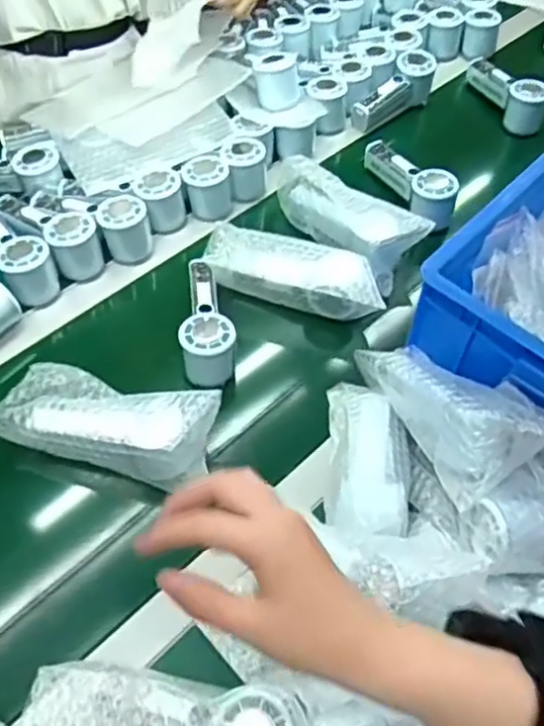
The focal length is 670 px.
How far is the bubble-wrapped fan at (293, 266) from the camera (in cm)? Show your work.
Edges: (202, 259), (386, 304)
Actual size ≈ 21.9 cm
Size in pixels = √((386 - 202)² + (304 - 259)²) = 189 px
Distance = focal length · actual size / size in pixels = 670 · 21.9 / 189 = 77.6 cm
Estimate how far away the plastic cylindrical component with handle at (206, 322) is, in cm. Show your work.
Edges: (203, 260), (203, 388)
Actual size ≈ 14.0 cm
Size in pixels = 388 - 260 = 128 px
Distance = focal length · actual size / size in pixels = 670 · 14.0 / 128 = 73.3 cm
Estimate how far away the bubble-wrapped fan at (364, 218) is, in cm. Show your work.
Edges: (279, 164), (408, 250)
Actual size ≈ 19.1 cm
Size in pixels = √((408 - 279)² + (250 - 164)²) = 155 px
Distance = focal length · actual size / size in pixels = 670 · 19.1 / 155 = 82.6 cm
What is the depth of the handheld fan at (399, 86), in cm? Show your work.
Edges: (434, 56), (362, 133)
Actual size ≈ 15.6 cm
Size in pixels = √((434 - 362)² + (133 - 56)²) = 105 px
Distance = focal length · actual size / size in pixels = 670 · 15.6 / 105 = 99.5 cm
